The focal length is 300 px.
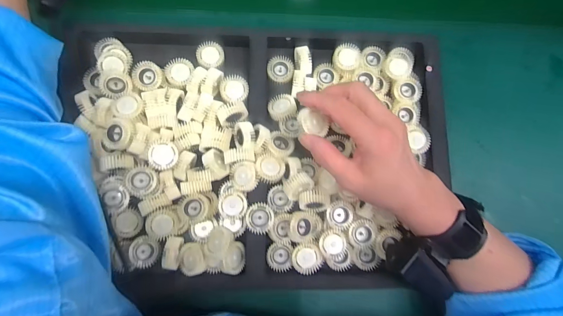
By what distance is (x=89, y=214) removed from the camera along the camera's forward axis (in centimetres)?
23.4

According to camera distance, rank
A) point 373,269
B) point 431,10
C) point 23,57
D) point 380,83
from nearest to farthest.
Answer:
point 23,57 < point 373,269 < point 380,83 < point 431,10

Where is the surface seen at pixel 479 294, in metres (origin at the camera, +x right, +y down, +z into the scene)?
(0.186, 0.128, 0.287)

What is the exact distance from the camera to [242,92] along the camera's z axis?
1.121 feet

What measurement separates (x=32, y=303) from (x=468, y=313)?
344mm

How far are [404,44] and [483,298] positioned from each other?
28.8cm

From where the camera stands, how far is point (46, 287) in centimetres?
16.7

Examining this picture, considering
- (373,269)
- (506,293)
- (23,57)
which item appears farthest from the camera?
(373,269)

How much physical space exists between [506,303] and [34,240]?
367 mm

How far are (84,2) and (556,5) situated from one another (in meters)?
0.716

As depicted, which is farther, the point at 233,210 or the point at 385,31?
the point at 385,31

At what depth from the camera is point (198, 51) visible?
353mm

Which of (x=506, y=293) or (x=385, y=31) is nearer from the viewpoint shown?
(x=506, y=293)

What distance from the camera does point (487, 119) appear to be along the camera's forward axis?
16.04 inches

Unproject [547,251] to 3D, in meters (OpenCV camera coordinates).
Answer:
(0.255, 0.090, 0.292)

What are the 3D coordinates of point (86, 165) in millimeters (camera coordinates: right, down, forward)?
(-155, 6, 239)

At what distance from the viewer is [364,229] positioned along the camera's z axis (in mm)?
332

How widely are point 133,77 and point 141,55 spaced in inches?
1.40

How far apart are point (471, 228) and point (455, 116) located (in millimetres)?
199

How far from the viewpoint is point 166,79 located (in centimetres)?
34.5

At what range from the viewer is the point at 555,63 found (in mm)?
412

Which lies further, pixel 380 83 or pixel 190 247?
pixel 380 83

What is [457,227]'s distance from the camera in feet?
0.892
